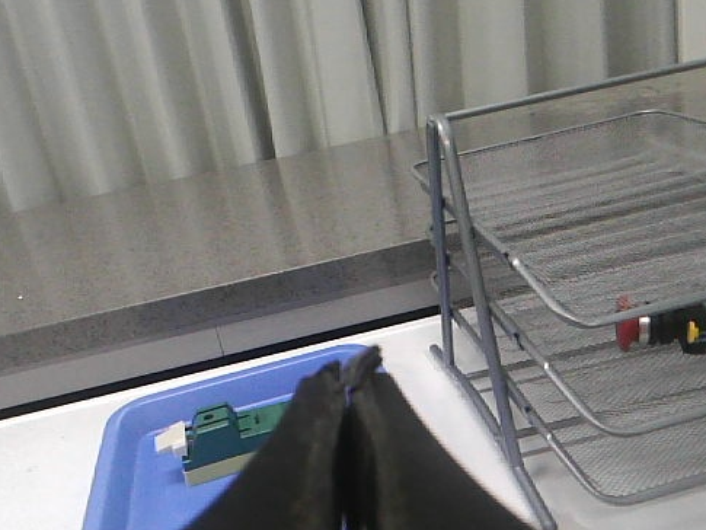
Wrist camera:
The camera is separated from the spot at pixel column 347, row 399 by 4.4 in.
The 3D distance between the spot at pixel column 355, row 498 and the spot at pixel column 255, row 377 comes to 23.7 in.
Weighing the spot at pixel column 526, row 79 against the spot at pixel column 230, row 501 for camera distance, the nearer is the spot at pixel column 230, row 501.
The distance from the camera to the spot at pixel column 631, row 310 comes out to 16.6 in.
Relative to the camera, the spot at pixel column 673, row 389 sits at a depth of 22.7 in.
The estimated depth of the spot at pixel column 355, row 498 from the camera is 4.0 in.
